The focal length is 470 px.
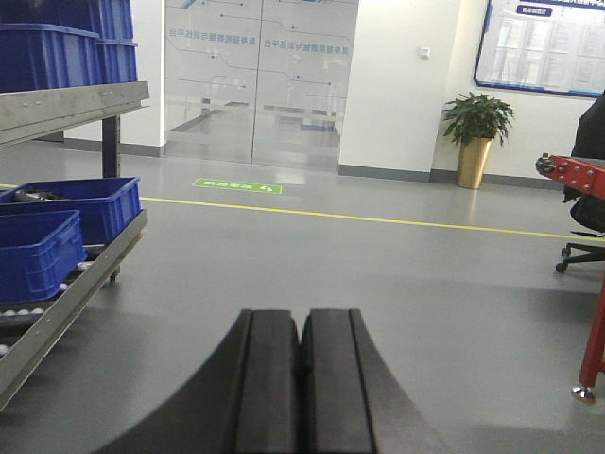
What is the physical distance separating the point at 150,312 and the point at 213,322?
0.847 ft

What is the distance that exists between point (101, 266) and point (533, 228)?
3.117m

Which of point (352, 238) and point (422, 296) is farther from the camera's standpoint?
point (352, 238)

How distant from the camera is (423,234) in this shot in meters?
3.131

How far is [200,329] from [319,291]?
62.2cm

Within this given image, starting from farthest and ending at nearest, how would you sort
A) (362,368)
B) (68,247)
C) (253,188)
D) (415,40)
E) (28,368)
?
(415,40) > (253,188) > (68,247) > (28,368) > (362,368)

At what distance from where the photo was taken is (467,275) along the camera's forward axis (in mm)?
2530

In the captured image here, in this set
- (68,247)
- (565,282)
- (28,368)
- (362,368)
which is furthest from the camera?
(565,282)

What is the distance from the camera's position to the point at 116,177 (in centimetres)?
189.9

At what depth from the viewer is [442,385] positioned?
159.4 cm

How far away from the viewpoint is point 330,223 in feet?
10.333

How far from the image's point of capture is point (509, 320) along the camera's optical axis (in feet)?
6.856

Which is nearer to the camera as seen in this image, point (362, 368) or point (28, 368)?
point (362, 368)

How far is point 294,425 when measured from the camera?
8.0cm

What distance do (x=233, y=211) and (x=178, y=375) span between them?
179.6cm

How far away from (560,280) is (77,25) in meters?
2.613

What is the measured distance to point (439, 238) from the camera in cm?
307.2

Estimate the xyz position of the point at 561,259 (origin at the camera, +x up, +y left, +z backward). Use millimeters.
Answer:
(-325, -1650, -2906)

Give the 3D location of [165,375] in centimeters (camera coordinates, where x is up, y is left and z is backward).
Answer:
(-54.3, 41.9, -150.8)

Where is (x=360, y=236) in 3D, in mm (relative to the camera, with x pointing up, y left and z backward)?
(-190, -416, -2952)

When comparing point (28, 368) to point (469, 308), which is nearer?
point (28, 368)

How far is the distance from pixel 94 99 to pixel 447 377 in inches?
57.52

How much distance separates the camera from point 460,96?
15.186 ft
